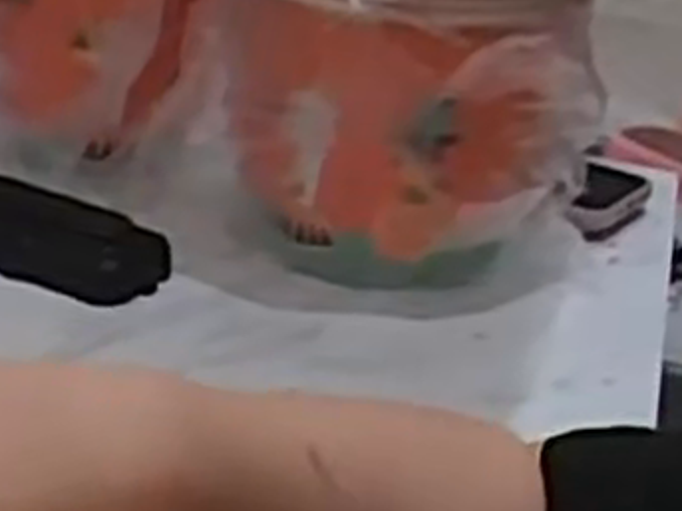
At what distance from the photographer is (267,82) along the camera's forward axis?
63.7 centimetres

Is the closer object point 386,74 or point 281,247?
point 386,74

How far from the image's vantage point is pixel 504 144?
2.232ft

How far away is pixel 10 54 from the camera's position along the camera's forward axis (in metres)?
0.72

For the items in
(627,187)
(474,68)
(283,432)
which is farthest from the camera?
(627,187)

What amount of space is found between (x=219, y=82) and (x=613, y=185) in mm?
256

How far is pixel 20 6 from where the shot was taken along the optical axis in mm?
710

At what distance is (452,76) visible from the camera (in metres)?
0.62

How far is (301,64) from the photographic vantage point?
629 mm

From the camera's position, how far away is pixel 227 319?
2.172 feet

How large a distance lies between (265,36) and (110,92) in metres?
0.13

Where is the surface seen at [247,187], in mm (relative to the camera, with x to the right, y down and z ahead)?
(-42, -30, 694)

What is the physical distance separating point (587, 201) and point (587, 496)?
14.83 inches

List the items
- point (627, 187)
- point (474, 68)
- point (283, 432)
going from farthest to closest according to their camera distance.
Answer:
point (627, 187)
point (474, 68)
point (283, 432)

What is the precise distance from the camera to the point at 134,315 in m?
0.66

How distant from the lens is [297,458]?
0.31 meters

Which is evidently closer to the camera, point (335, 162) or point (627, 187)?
point (335, 162)

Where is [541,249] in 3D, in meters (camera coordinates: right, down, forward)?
(0.093, -0.003, 0.725)

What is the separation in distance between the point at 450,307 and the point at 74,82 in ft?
0.67

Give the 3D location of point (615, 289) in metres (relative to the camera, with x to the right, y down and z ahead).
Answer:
(0.126, 0.015, 0.723)

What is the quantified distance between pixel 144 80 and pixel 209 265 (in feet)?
0.31

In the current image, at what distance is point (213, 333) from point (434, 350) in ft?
0.31

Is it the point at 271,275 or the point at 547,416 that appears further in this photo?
the point at 271,275
